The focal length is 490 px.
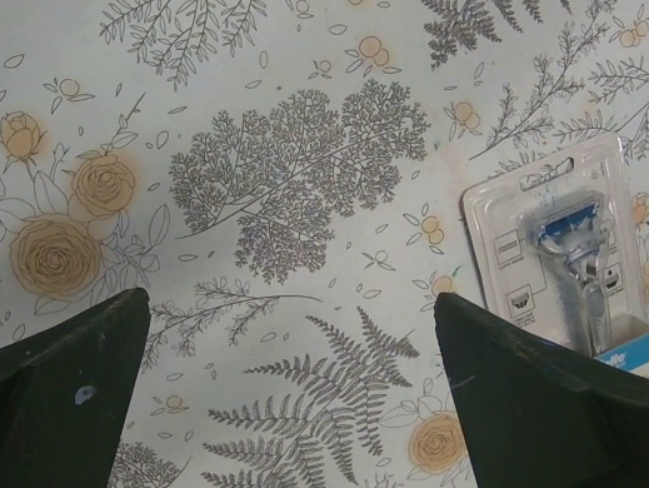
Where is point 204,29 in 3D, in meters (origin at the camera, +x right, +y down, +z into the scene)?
(-0.054, -0.096, 0.216)

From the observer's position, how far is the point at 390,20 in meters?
0.238

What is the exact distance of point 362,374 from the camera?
275 mm

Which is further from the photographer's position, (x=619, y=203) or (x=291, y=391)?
(x=619, y=203)

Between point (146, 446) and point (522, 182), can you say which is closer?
point (146, 446)

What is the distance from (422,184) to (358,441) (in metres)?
0.150

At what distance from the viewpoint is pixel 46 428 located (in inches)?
3.41

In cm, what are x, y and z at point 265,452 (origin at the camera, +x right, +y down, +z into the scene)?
(-3.3, 11.5, 26.9)

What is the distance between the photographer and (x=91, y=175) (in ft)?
0.707

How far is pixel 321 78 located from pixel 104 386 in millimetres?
174

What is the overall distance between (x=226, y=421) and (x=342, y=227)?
120mm

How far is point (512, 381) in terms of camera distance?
0.328 ft

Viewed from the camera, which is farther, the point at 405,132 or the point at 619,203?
the point at 619,203

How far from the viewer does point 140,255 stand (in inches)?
9.00

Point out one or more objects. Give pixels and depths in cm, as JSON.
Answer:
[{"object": "table cover", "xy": [280, 39], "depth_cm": 22.6}]

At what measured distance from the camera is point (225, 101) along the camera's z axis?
0.225 metres

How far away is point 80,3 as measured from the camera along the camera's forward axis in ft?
0.656

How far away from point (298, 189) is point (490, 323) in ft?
0.476
